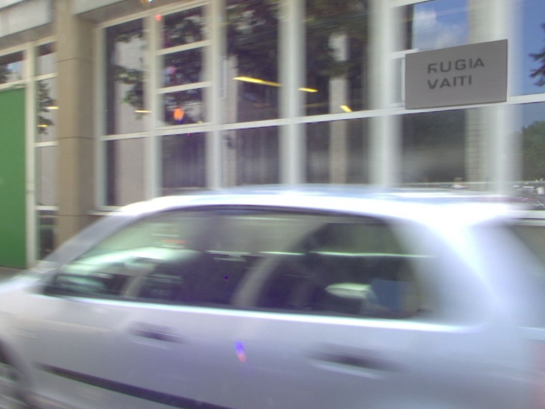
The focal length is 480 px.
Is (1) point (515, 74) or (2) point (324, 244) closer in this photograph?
(2) point (324, 244)

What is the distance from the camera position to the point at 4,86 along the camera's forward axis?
885cm

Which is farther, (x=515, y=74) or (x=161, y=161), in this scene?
(x=161, y=161)

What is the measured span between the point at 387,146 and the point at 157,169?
3456 mm

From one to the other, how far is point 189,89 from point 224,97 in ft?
2.04

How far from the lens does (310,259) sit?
323 cm

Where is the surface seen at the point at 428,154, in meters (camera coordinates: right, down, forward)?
(1.76, -0.55, 5.78)

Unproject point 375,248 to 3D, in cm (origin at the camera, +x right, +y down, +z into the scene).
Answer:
(39, 16, 194)

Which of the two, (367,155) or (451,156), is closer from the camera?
(451,156)

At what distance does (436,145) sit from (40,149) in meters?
6.93

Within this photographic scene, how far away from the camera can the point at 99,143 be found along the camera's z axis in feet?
25.6

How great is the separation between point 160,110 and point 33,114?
120 inches

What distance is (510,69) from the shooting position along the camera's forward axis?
17.8 feet

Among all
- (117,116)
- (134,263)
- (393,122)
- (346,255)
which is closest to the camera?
(346,255)

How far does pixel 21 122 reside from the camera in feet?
28.5

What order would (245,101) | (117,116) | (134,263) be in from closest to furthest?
(134,263) → (117,116) → (245,101)

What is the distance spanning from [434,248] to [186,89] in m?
5.90

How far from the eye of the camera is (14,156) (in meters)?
8.74

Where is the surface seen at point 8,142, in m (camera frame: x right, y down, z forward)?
(-5.26, -1.19, 8.84)

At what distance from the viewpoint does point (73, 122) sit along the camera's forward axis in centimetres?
741

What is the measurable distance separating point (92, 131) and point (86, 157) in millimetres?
453

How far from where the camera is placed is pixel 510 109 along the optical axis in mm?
5421

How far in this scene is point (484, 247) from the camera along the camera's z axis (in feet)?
5.78
